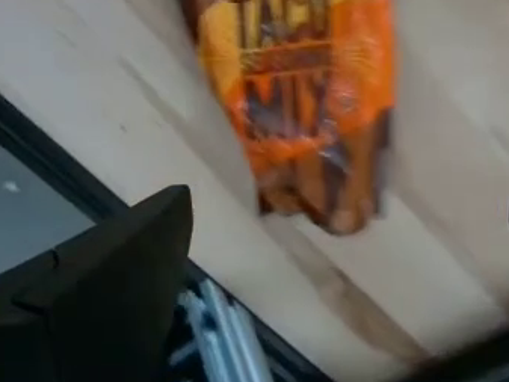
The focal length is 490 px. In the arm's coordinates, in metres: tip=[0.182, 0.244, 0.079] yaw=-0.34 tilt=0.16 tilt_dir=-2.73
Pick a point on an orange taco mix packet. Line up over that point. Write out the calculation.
Orange taco mix packet: at (296, 100)
Where the gripper would land: (370, 90)
Error right in the image ≈ -0.025 m
Error up in the image ≈ -0.002 m
Image right, in the arm's axes = (cos(yaw), sin(yaw)) = (cos(-0.34), sin(-0.34)) = (0.943, -0.333)
Image up, in the arm's axes = (-sin(yaw), cos(yaw)) = (0.333, 0.943)
Move = error right × image right + error up × image up = -0.025 × (0.943, -0.333) + (-0.002) × (0.333, 0.943) = (-0.024, 0.006) m
Goal = tip + move = (0.182, 0.244) + (-0.024, 0.006) = (0.158, 0.250) m
Distance to move = √((-0.024)² + 0.006²) = 0.025 m
Lined up before the move (within 0.02 m)? 0.025 ≥ 0.02, so no
